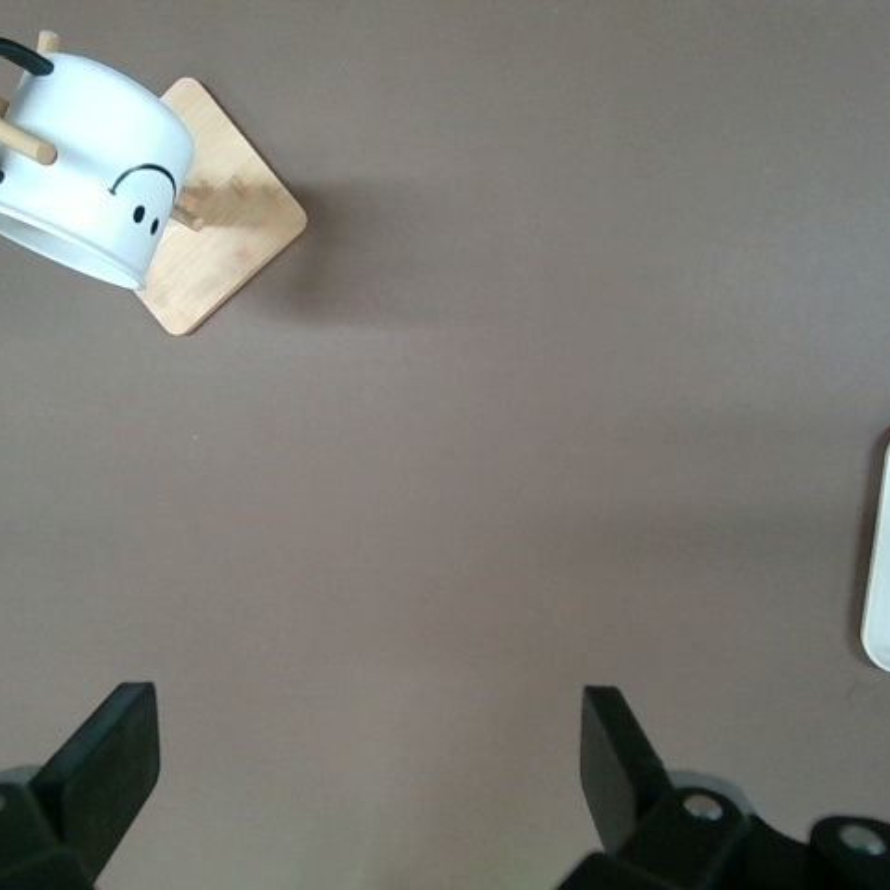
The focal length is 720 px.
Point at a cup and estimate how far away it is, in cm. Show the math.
Pixel: (89, 212)
Opposite edges: (17, 241), (87, 60)
Size in the image = √((87 - 17)² + (241 - 60)²) = 194 px
Physical size ≈ 9.4 cm
Depth = focal length · physical size / size in the image = 720 · 9.4 / 194 = 34.9 cm
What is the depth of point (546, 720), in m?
0.66
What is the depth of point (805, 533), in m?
0.61
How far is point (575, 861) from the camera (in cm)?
67.6
